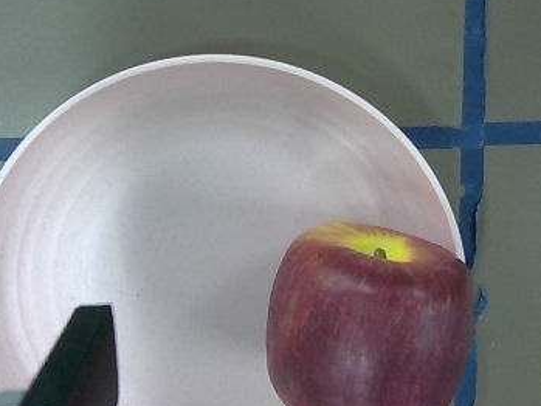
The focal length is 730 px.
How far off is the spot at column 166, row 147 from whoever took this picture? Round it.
Around 30 cm

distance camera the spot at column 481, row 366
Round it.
Around 33 cm

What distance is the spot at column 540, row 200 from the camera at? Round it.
Around 31 cm

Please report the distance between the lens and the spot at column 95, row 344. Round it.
Around 13 cm

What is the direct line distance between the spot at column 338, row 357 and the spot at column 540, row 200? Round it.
Around 12 cm

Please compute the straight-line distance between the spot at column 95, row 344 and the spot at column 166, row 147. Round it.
Around 17 cm

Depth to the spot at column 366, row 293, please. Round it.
Around 24 cm

